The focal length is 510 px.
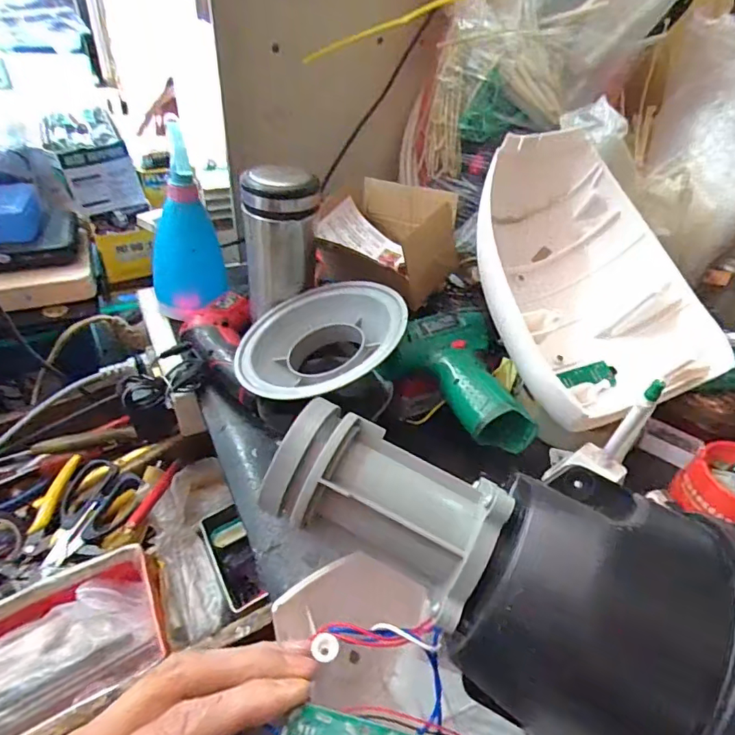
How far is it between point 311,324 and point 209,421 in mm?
135

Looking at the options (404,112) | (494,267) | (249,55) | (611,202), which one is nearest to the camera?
(494,267)

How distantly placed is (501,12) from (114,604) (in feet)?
2.31

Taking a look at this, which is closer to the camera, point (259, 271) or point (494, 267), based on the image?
point (494, 267)

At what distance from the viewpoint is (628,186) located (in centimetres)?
50.2

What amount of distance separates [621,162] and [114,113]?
8.119 feet

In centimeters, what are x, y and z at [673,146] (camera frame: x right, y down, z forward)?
(33.9, -24.5, 56.6)

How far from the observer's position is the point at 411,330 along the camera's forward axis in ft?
1.55

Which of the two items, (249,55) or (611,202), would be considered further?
(249,55)

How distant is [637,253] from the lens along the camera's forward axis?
49.4 cm

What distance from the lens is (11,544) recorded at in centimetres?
54.9

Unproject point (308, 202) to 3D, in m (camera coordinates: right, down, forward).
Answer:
(-0.053, -0.148, 0.460)

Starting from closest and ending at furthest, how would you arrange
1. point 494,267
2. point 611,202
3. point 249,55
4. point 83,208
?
point 494,267, point 611,202, point 249,55, point 83,208

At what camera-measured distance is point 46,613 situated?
461 millimetres

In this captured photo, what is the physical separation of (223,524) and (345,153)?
1.620ft

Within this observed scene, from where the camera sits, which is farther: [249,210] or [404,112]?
[404,112]

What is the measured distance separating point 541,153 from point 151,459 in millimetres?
536

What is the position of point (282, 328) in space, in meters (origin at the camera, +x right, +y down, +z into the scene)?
(-0.081, -0.037, 0.485)

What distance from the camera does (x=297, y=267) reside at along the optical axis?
49.5cm

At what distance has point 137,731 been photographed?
19.7 cm

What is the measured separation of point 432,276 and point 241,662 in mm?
397

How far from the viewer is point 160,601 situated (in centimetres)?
47.9

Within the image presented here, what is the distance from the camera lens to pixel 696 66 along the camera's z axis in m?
0.55
